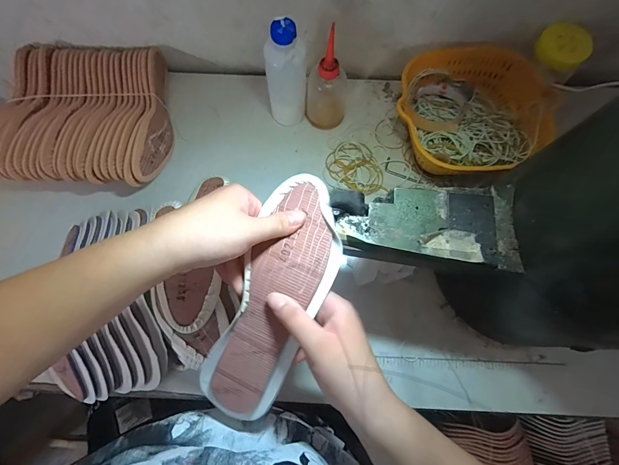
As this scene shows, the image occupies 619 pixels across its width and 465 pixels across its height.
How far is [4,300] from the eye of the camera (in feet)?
0.714

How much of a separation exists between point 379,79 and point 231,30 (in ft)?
0.837

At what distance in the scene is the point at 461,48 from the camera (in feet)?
1.684

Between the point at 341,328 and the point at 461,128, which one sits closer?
the point at 341,328

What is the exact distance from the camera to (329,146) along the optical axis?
54.7 centimetres

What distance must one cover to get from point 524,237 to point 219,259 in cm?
27.8

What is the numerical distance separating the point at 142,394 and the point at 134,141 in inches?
13.54

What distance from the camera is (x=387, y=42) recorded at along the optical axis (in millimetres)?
527

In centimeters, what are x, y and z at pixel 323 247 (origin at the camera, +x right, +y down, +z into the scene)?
(1.3, 1.4, 31.0)

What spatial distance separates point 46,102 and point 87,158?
0.429 feet

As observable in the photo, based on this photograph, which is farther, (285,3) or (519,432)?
(519,432)

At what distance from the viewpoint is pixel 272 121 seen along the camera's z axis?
1.869 ft

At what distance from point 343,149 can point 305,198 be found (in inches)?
9.70

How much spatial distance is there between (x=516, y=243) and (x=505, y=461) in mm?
743

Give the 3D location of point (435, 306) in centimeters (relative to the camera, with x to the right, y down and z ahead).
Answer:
(18.2, 10.7, 48.4)

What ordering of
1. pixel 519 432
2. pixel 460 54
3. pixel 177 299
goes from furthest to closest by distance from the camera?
pixel 519 432, pixel 460 54, pixel 177 299

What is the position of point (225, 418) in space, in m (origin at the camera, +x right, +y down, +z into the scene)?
(-0.089, 0.197, 0.355)

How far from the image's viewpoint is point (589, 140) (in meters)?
0.291

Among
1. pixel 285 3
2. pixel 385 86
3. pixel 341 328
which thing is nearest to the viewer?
pixel 341 328

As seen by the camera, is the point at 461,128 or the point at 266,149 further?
the point at 266,149

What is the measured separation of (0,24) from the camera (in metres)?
0.515

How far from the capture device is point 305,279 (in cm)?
30.3

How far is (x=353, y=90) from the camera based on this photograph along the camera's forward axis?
1.863 ft
